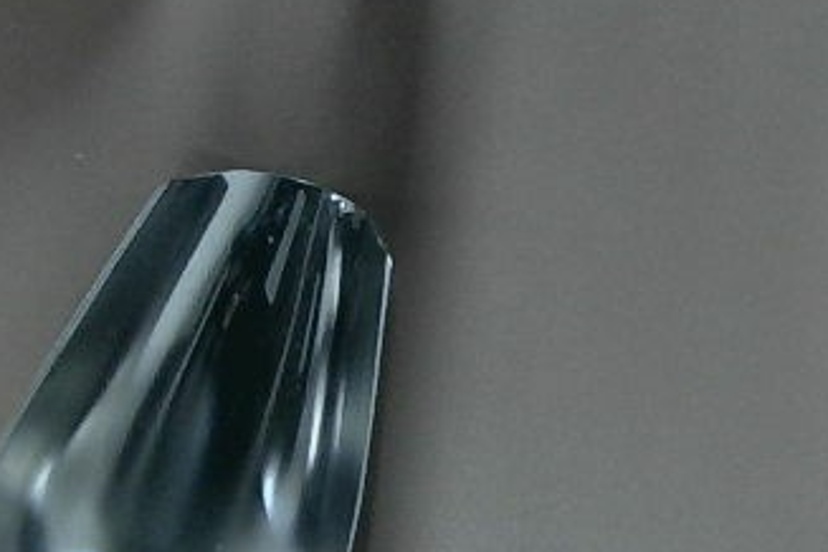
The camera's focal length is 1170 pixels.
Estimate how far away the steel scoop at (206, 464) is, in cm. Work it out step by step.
Real size ~ 9.8 cm
Edge pixels: (43, 371), (355, 550)
Apparent size = sqrt((355 - 43)**2 + (550 - 371)**2) = 360 px
Distance from the camera = focal length * real size / apparent size = 1170 * 9.8 / 360 = 31.9 cm
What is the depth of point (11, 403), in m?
0.345
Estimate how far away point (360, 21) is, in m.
0.357
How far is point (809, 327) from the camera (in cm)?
34.9
